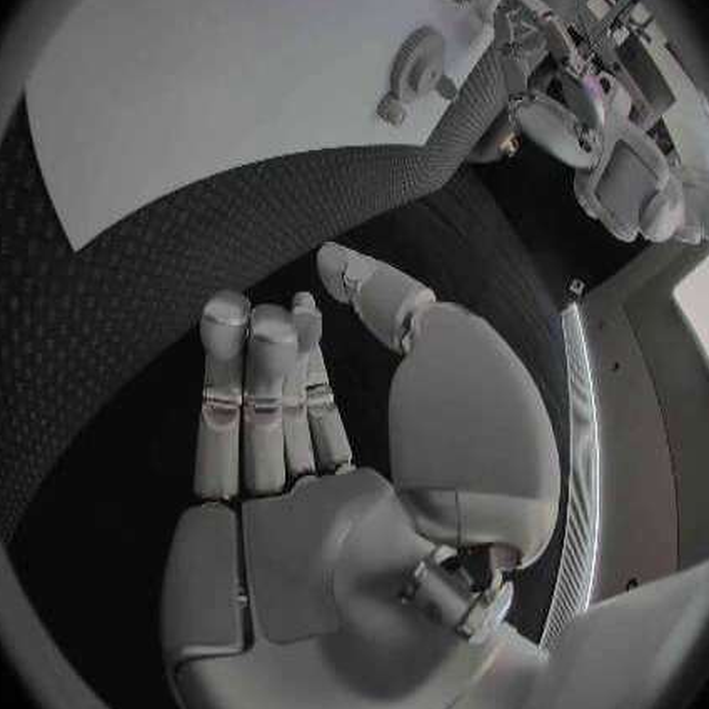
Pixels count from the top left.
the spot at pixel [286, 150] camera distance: 125 mm
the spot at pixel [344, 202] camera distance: 259 mm
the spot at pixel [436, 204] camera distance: 1687 mm
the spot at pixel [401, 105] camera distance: 144 mm
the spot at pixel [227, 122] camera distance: 78 mm
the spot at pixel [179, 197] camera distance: 90 mm
